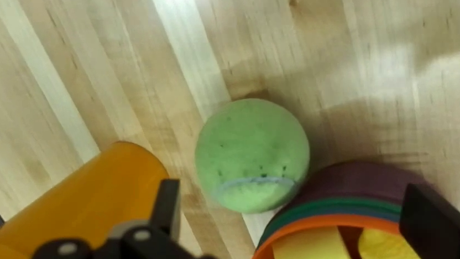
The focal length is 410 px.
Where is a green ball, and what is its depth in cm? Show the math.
Position in the image: (252, 152)
Opposite edges: (195, 156), (309, 156)
Apparent size = 309 - 195 = 114 px
Actual size ~ 6.1 cm
Depth = focal length * actual size / apparent size = 410 * 6.1 / 114 = 21.9 cm
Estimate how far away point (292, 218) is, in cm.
21.0
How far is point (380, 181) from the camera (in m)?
0.214
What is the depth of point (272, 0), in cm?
21.2
